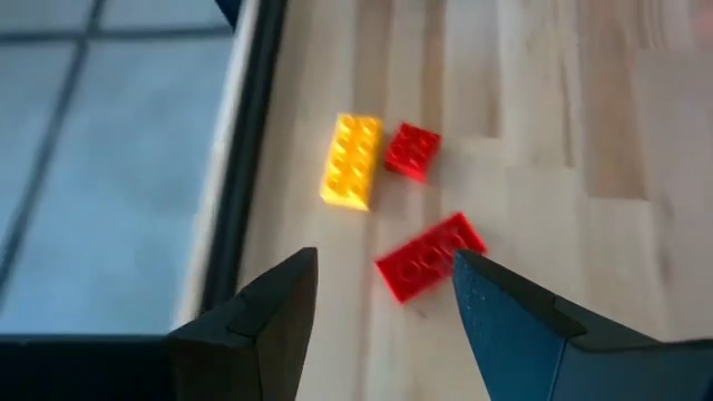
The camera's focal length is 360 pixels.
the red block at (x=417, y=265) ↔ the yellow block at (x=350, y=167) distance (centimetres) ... 8.2
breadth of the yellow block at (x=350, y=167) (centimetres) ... 3.4
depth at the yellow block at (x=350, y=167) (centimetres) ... 25.4
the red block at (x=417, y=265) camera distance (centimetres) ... 22.7
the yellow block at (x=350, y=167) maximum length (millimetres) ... 66
